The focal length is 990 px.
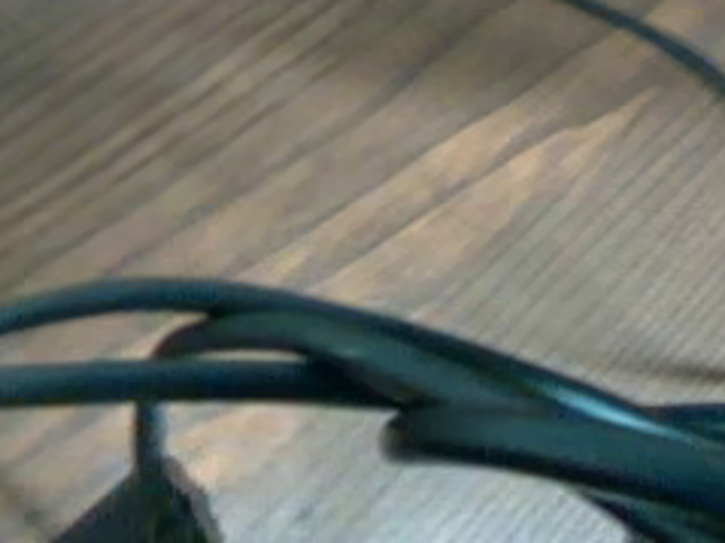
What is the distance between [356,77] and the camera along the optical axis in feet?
0.918

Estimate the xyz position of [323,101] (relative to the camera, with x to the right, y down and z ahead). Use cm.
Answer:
(-1.1, -4.8, 27.7)

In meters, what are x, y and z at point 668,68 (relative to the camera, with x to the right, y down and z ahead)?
(0.097, -0.064, 0.300)

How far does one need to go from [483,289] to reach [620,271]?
1.66 inches

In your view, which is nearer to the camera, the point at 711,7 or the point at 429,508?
the point at 429,508

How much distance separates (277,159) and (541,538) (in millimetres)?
123

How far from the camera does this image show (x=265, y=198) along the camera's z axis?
0.880 feet

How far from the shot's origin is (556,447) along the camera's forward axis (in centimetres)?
8.1

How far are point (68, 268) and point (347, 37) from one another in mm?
100

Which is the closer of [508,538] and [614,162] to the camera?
[508,538]

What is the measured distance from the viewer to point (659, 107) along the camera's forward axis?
29.6 cm

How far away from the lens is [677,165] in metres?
0.294

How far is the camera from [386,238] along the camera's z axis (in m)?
0.273

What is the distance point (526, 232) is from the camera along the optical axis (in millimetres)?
280

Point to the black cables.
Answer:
(292, 310)

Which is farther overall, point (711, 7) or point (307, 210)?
point (711, 7)

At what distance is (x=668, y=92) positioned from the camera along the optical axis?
0.298 meters

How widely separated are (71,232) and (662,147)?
17.2 centimetres
